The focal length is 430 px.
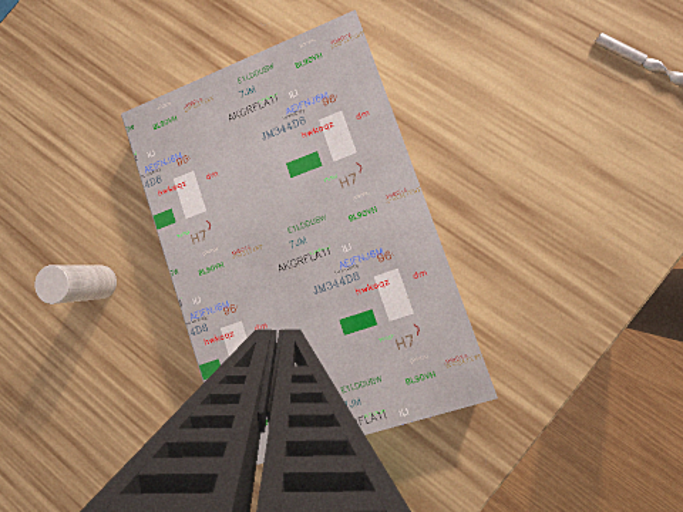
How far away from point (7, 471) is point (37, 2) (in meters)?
0.317

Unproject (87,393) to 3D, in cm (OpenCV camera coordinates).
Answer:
(-16.5, 8.9, 26.6)

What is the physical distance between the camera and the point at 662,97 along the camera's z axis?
23.6 cm

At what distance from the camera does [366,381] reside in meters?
0.227

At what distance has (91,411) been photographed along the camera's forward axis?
26.5cm

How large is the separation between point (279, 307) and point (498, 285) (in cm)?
12.0

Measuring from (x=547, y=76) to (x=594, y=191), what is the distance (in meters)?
0.067

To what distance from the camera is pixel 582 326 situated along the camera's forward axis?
23.7 cm

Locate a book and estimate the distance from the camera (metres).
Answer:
[308, 226], 0.232 metres

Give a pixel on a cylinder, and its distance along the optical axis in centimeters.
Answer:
[74,283], 22.8 centimeters

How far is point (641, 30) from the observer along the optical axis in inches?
9.38

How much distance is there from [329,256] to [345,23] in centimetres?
12.7

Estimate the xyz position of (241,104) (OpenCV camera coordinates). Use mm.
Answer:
(-57, -85, 238)

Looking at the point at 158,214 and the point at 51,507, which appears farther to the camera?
the point at 51,507

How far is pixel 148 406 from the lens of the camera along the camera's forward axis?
0.857 ft

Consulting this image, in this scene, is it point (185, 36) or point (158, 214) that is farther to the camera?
point (185, 36)

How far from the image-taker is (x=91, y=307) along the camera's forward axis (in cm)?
26.7

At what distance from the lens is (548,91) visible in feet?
0.795
